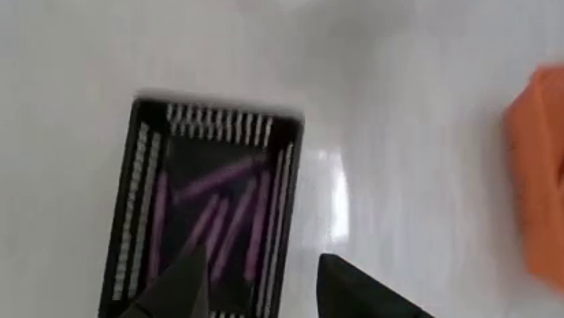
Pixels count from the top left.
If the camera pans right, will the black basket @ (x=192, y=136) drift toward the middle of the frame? No
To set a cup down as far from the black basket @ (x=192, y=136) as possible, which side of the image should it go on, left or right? Right
